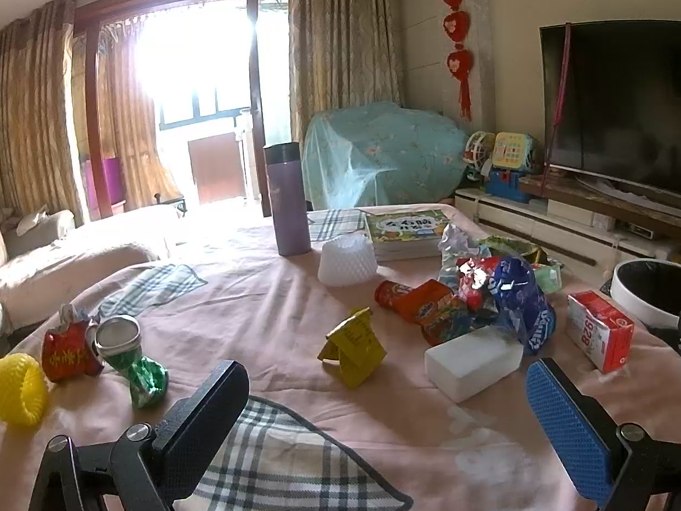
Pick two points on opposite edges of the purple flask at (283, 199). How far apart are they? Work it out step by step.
Real span ~ 6.1 cm
Endpoints: (269, 201), (304, 197)
Span in pixels = sqrt((304 - 269)**2 + (201 - 197)**2) = 35 px
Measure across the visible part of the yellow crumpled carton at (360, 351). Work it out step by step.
Real span ~ 5.0 cm
Endpoints: (337, 326), (376, 369)
Span in pixels = sqrt((376 - 337)**2 + (369 - 326)**2) = 58 px
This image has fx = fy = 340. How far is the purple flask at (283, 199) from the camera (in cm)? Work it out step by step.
Depth = focal length * real span / span in pixels = 340 * 6.1 / 35 = 59.3 cm
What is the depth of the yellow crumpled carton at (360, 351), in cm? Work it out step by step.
Depth = focal length * real span / span in pixels = 340 * 5.0 / 58 = 29.3 cm
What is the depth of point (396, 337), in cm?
35.0
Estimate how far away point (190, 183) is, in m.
3.224
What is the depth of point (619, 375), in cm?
24.7
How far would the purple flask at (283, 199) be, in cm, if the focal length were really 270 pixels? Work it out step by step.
Depth = focal length * real span / span in pixels = 270 * 6.1 / 35 = 47.1 cm
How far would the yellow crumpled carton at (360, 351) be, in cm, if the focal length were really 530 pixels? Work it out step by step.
Depth = focal length * real span / span in pixels = 530 * 5.0 / 58 = 45.7 cm
